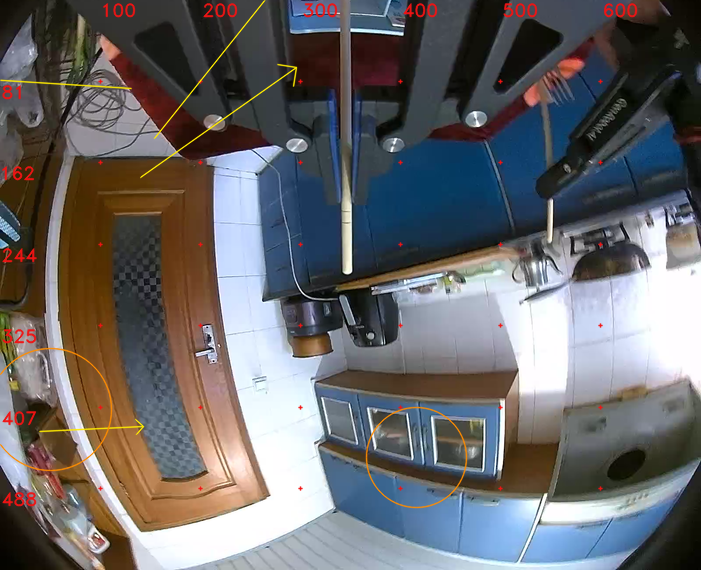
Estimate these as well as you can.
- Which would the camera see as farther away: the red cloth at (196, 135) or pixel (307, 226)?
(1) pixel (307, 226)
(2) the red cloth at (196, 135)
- (1) pixel (307, 226)
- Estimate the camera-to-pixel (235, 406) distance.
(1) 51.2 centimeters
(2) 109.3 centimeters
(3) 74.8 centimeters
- (2) 109.3 centimeters
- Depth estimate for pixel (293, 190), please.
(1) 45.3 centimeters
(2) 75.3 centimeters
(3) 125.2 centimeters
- (3) 125.2 centimeters
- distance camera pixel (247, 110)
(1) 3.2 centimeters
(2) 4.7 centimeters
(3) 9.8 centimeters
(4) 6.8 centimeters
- (4) 6.8 centimeters
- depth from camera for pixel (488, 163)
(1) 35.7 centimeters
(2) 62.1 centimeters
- (2) 62.1 centimeters
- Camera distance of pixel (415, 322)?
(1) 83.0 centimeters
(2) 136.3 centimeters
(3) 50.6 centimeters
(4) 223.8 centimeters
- (2) 136.3 centimeters
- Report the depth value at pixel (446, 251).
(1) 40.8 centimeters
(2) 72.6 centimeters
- (2) 72.6 centimeters
